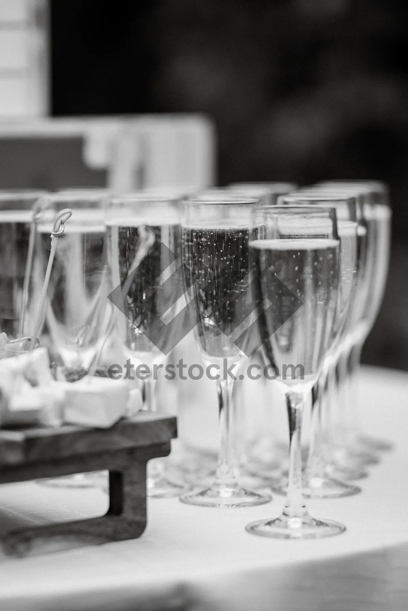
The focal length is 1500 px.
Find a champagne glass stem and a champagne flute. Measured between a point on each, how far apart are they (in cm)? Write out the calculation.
Champagne glass stem: at (294, 456), depth ≈ 99.3 cm
Champagne flute: at (300, 335), depth ≈ 96.1 cm
Gap across the image ≈ 8.1 cm
Depth gap = 99.3 − 96.1 = 3.2 cm
Distance = √(gap across the image² + depth gap²) = √(8.1² + 3.2²) = 8.7 cm
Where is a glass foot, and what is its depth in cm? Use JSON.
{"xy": [294, 528], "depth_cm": 97.3}
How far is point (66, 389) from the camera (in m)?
0.918
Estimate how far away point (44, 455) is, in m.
0.895
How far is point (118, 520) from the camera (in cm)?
94.8
